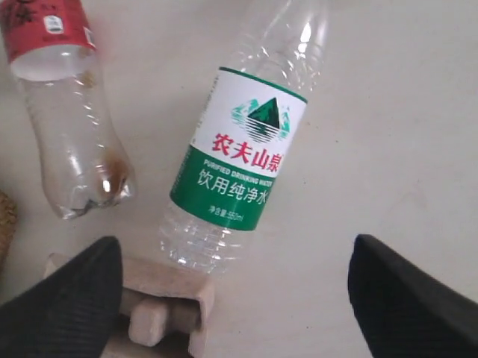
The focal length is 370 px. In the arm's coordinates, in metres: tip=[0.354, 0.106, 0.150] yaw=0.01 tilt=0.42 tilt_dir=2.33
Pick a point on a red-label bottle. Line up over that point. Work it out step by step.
Red-label bottle: at (70, 120)
Spot straight below the gripper: (295, 198)
Offset right in the image ≈ -0.183 m
Offset up in the image ≈ 0.056 m
Image right, in the arm's axes = (cos(yaw), sin(yaw)) = (cos(0.01), sin(0.01)) = (1.000, 0.010)
Image up, in the arm's axes = (-sin(yaw), cos(yaw)) = (-0.010, 1.000)
Move = offset right × image right + offset up × image up = -0.183 × (1.000, 0.010) + 0.056 × (-0.010, 1.000) = (-0.184, 0.054) m
New position = tip + move = (0.354, 0.106) + (-0.184, 0.054) = (0.170, 0.160) m
Distance to move = √((-0.184)² + 0.054²) = 0.192 m
Lined up to begin with (within 0.02 m)? 0.192 ≥ 0.02, so no
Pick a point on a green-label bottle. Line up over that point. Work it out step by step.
Green-label bottle: at (243, 150)
Spot straight below the gripper: (295, 198)
Offset right in the image ≈ -0.024 m
Offset up in the image ≈ 0.035 m
Image right, in the arm's axes = (cos(yaw), sin(yaw)) = (cos(0.01), sin(0.01)) = (1.000, 0.010)
Image up, in the arm's axes = (-sin(yaw), cos(yaw)) = (-0.010, 1.000)
Move = offset right × image right + offset up × image up = -0.024 × (1.000, 0.010) + 0.035 × (-0.010, 1.000) = (-0.024, 0.035) m
New position = tip + move = (0.354, 0.106) + (-0.024, 0.035) = (0.330, 0.141) m
Distance to move = √((-0.024)² + 0.035²) = 0.042 m
Lined up to begin with (within 0.02 m)? 0.042 ≥ 0.02, so no
